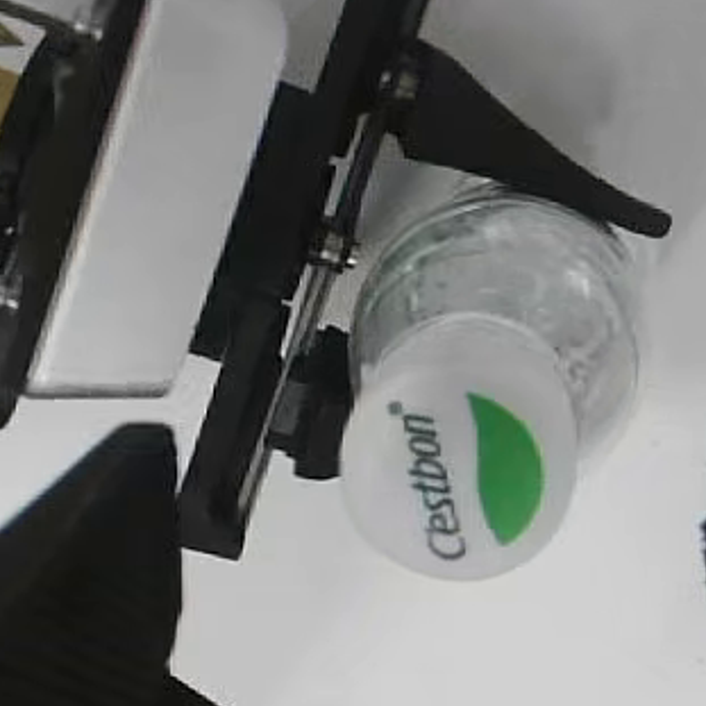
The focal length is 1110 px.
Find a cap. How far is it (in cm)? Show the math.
Pixel: (461, 448)
Opposite edges: (427, 573), (499, 320)
Size in pixels = √((499 − 427)² + (573 − 320)²) = 263 px
Physical size ≈ 3.7 cm
Depth = focal length × physical size ÷ size in pixels = 1110 × 3.7 ÷ 263 = 15.6 cm
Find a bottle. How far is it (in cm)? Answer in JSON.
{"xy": [491, 350], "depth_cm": 15.4}
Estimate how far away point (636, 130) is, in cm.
31.7
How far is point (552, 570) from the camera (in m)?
0.34
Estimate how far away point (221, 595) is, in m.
0.35
